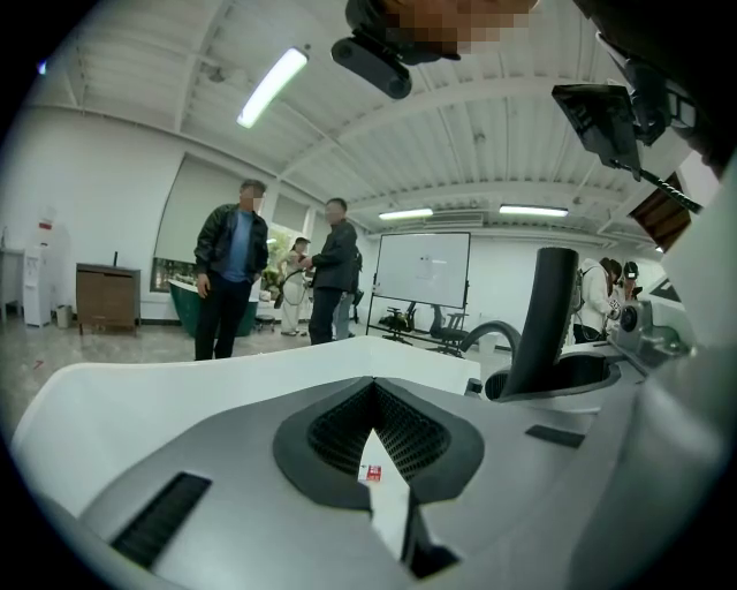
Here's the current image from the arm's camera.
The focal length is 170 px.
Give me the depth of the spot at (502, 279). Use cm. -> 331.5
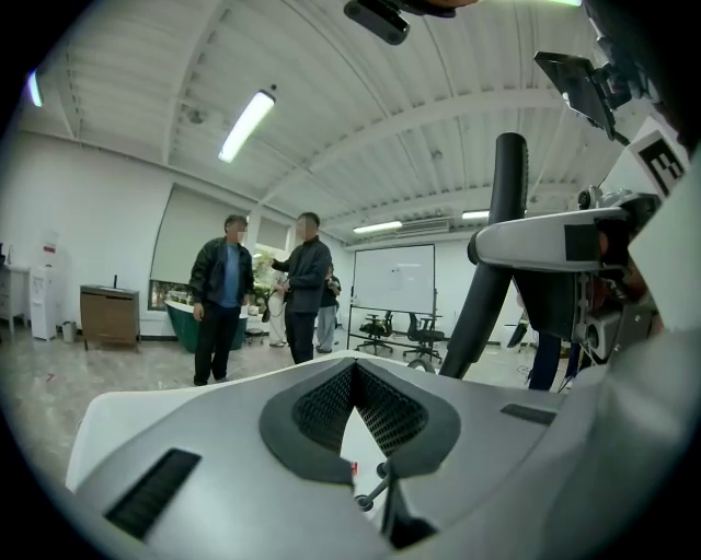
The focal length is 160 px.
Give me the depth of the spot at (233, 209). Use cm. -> 266.6
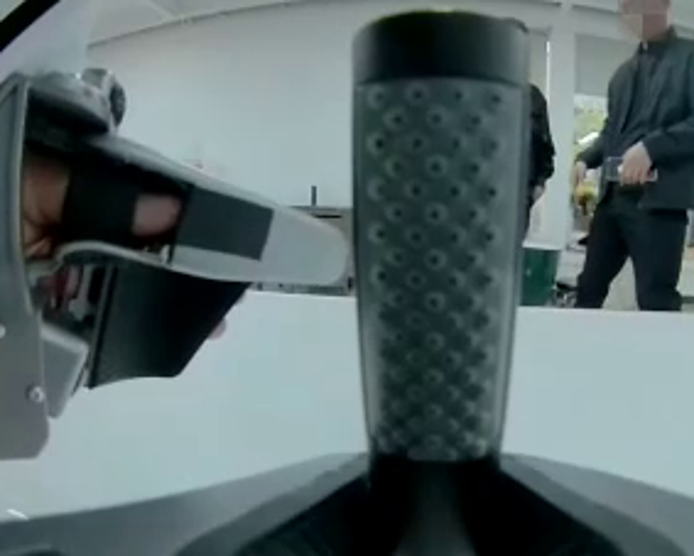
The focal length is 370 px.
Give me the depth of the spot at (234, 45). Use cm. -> 323.2
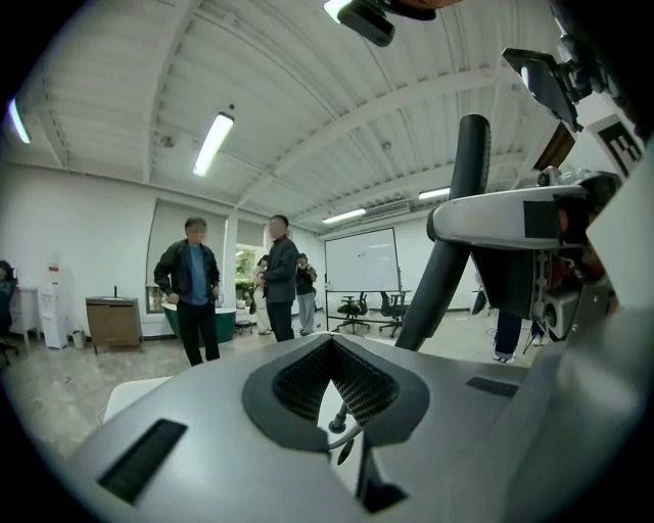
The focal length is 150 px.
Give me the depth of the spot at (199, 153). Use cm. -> 129.8
